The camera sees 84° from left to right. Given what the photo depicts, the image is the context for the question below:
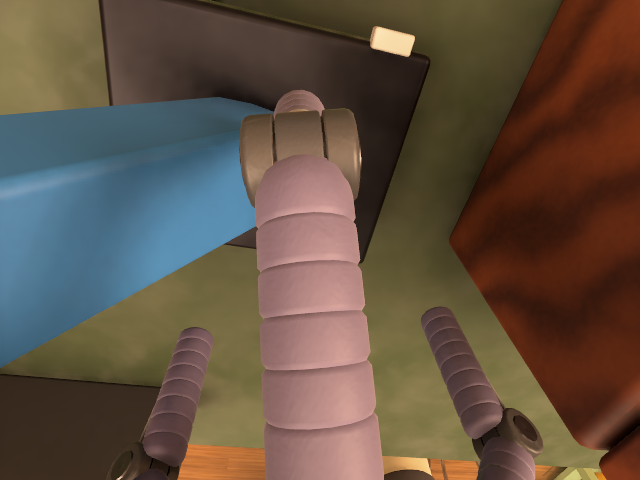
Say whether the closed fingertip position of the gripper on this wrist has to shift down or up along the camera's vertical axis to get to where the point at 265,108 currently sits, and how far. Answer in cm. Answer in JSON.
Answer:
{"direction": "up", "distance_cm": 6.4}

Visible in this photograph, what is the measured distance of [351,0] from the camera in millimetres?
155

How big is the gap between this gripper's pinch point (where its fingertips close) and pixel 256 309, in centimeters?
13.2

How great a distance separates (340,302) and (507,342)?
294 millimetres

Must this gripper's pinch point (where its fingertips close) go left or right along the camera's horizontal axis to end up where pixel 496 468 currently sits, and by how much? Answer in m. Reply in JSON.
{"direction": "right", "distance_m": 0.050}

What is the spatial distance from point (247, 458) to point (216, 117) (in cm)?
225.5

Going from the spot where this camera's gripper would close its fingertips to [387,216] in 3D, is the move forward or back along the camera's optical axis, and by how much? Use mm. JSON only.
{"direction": "forward", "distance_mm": 83}

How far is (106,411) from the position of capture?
0.266 metres

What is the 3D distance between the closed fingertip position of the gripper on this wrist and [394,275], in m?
0.121

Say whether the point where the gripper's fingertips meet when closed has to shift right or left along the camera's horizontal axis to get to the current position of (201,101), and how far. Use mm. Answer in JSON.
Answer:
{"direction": "left", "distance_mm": 40}

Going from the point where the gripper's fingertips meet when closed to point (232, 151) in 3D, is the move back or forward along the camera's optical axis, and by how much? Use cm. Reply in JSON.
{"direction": "back", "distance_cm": 2.7}

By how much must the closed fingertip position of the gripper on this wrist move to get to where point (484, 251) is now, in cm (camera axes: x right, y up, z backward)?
(8.8, 0.6, -5.2)

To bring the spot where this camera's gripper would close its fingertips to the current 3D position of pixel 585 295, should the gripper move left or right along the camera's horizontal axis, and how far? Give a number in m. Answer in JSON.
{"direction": "right", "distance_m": 0.095}

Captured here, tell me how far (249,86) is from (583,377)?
0.158 metres

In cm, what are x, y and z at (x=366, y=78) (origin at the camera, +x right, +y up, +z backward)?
(1.8, 6.2, -13.6)

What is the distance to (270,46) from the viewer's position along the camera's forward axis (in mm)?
128

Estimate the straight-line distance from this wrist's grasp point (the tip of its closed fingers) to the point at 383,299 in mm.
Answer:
133

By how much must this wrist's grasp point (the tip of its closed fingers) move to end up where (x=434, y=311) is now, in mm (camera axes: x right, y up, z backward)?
(49, -17, -11)

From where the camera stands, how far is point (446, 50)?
0.550ft

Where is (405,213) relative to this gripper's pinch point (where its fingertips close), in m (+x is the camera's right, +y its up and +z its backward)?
(0.055, 0.028, -0.082)
